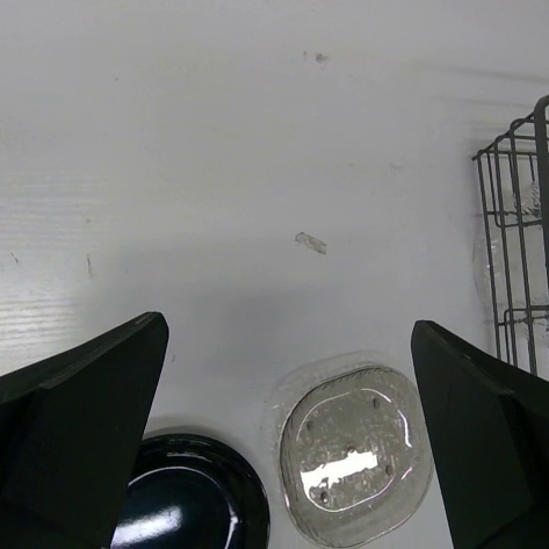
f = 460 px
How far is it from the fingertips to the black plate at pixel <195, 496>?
0.248 meters
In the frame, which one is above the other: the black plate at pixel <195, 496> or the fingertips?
the fingertips
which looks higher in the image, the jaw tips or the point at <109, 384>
the jaw tips
